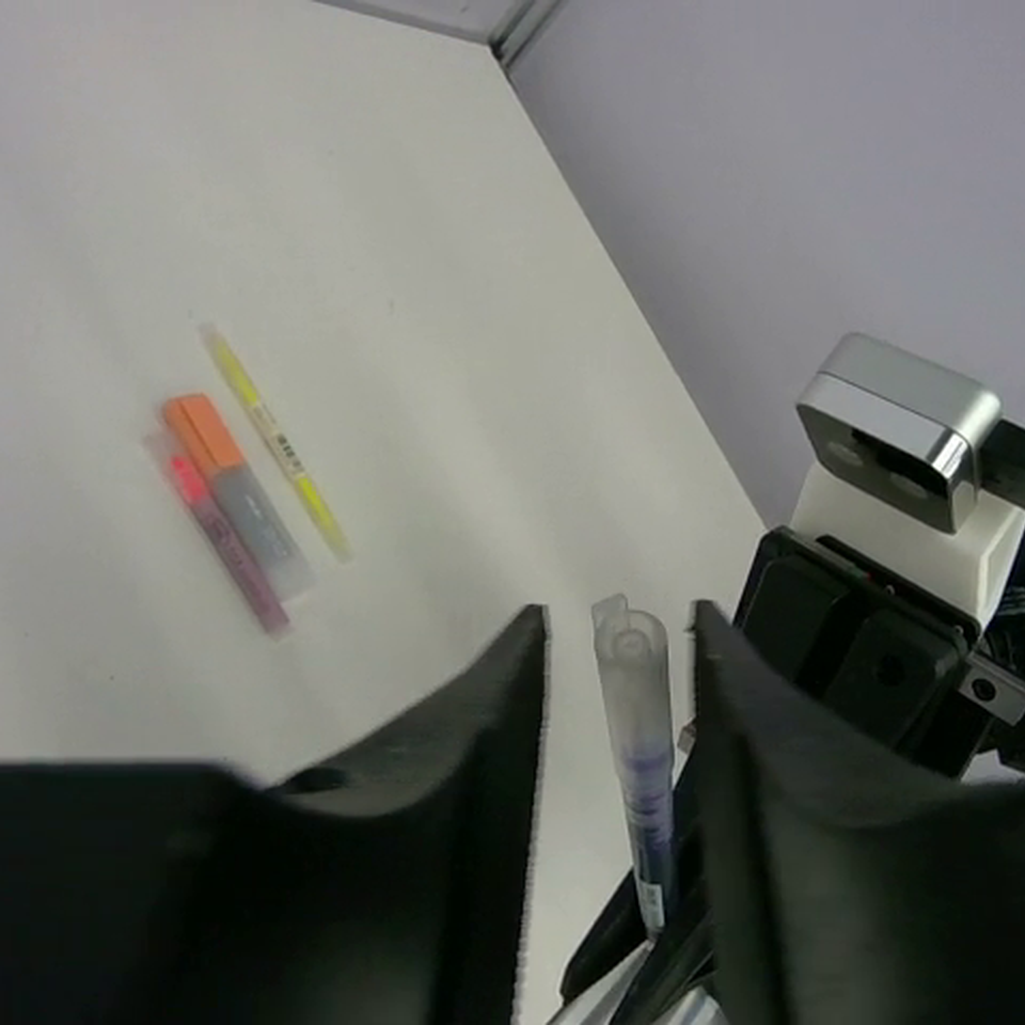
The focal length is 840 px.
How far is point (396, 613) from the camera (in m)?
0.47
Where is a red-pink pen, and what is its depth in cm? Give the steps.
Position in the image: (191, 485)
Edges: (172, 455), (281, 629)
Apparent size = sqrt((281 - 172)^2 + (629 - 455)^2) = 205 px
Actual size ≈ 10.3 cm
Depth = focal length * actual size / apparent size = 840 * 10.3 / 205 = 42.2 cm
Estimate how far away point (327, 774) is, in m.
0.08
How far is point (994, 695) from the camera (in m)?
0.21
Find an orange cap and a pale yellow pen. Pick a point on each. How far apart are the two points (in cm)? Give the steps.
Orange cap: pixel (191, 415), depth ≈ 42.2 cm
Pale yellow pen: pixel (218, 347), depth ≈ 46.5 cm
Difference across the image ≈ 4.4 cm
Depth difference = 46.5 - 42.2 = 4.3 cm
Straight-line distance = sqrt(difference across the image^2 + depth difference^2) = sqrt(4.4^2 + 4.3^2) = 6.2 cm
